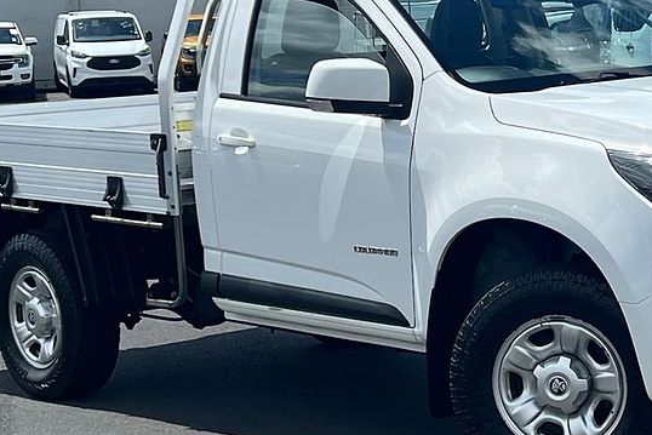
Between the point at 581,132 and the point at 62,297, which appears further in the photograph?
the point at 62,297

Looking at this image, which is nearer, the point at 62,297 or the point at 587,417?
the point at 587,417

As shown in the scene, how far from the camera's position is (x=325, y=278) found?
22.2ft

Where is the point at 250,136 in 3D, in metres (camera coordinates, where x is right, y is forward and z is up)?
(-0.31, 6.99, 0.34)

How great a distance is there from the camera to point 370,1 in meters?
6.77

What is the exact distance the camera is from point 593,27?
6894 mm

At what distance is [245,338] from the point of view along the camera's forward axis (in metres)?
9.60

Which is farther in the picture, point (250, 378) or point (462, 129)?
point (250, 378)

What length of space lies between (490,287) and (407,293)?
0.35m

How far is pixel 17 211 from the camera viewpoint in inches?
331

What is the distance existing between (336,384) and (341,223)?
177 cm

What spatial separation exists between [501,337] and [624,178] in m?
0.79

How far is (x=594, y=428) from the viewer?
5814mm

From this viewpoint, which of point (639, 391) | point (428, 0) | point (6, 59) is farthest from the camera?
point (6, 59)

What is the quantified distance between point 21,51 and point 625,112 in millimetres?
33160

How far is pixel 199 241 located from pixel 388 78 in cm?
148

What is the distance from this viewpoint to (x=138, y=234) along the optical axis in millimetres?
8026

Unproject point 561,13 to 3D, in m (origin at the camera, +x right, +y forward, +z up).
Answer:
(0.98, 6.90, 0.85)

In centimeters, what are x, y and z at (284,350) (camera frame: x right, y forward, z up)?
(-23, 916, -74)

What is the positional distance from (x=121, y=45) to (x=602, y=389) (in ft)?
105

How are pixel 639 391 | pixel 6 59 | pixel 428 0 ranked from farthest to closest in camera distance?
pixel 6 59 → pixel 428 0 → pixel 639 391

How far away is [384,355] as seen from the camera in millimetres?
8953

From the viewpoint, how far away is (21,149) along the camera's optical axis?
8.17 metres
